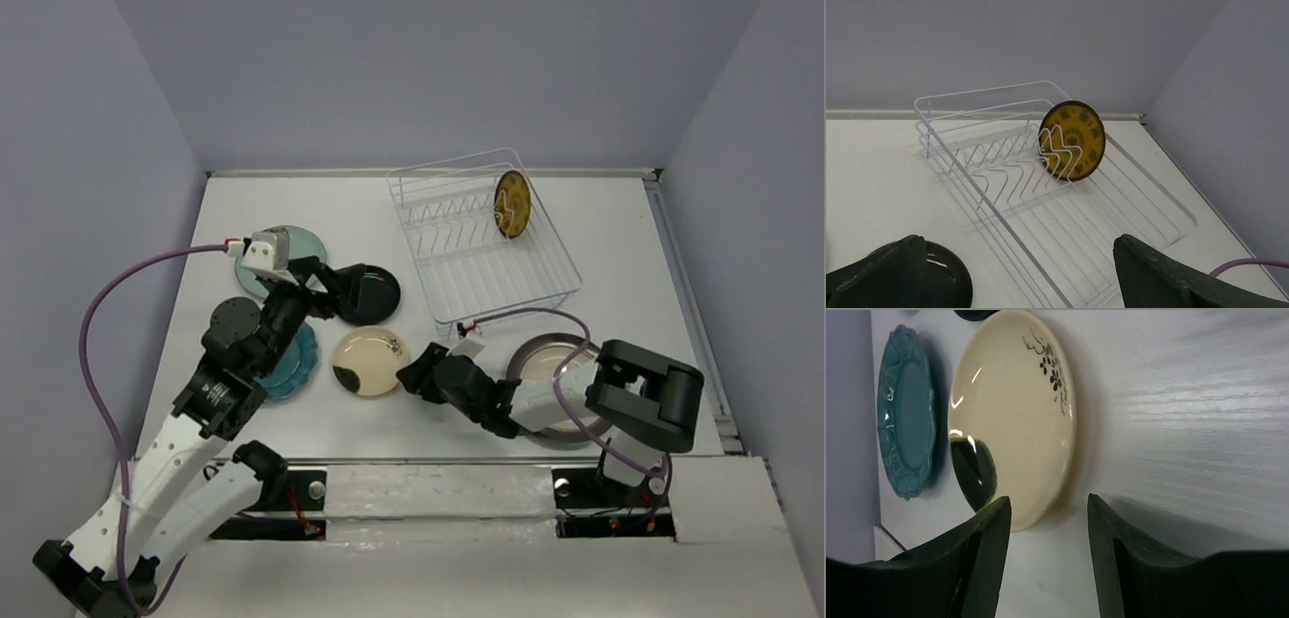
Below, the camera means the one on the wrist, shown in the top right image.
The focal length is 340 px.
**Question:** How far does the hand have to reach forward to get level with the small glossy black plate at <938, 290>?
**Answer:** ~11.3 centimeters

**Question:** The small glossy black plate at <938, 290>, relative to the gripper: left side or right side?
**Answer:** left

